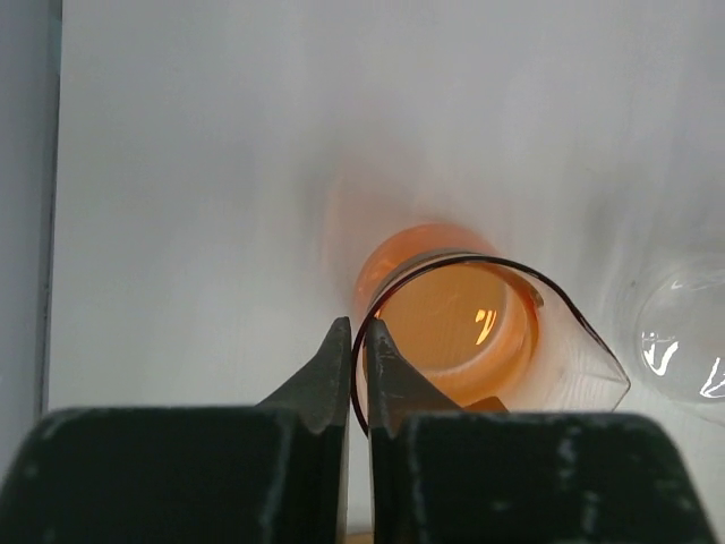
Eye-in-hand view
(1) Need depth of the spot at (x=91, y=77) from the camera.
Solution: about 0.245 m
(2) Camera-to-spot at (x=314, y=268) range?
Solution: about 0.252 m
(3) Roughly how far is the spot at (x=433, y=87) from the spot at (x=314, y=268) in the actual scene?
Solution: about 0.118 m
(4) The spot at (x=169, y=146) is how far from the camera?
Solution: about 0.248 m
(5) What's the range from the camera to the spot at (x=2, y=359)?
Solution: about 0.271 m
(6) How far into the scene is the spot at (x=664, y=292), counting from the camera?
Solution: about 0.244 m
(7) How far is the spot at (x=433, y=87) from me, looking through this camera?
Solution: about 0.238 m
